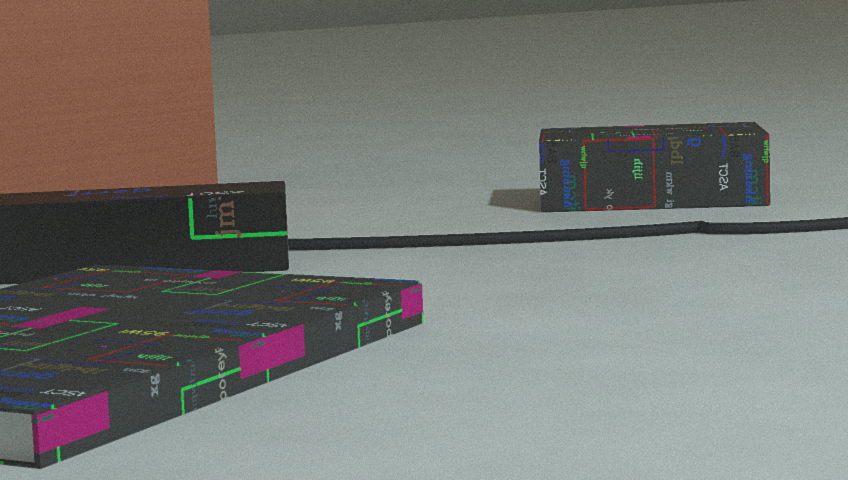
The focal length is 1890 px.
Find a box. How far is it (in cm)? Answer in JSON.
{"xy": [654, 167], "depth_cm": 99.8}
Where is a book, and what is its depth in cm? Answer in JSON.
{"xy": [167, 346], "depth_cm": 59.5}
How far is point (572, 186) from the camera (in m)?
1.00
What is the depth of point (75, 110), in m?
1.04
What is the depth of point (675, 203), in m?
1.00
